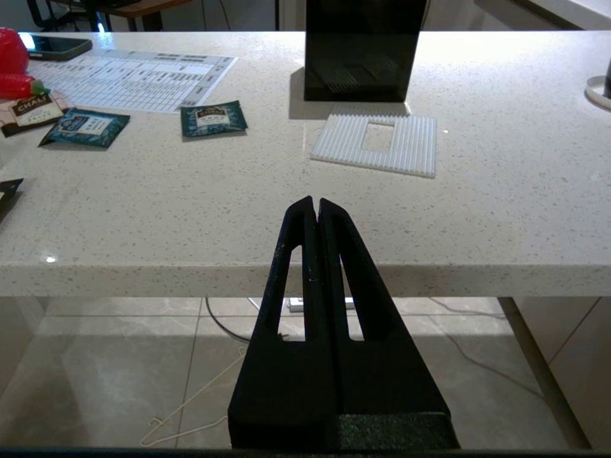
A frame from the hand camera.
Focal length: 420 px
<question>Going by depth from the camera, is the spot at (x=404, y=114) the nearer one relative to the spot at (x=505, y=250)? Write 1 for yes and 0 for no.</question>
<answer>0</answer>
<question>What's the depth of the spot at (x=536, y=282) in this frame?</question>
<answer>Approximately 0.335 metres</answer>
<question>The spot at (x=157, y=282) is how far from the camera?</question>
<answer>Approximately 0.306 metres</answer>
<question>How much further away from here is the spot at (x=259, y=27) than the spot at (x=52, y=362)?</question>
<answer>Approximately 0.765 metres</answer>
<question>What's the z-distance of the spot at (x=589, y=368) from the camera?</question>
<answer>Approximately 1.012 metres</answer>
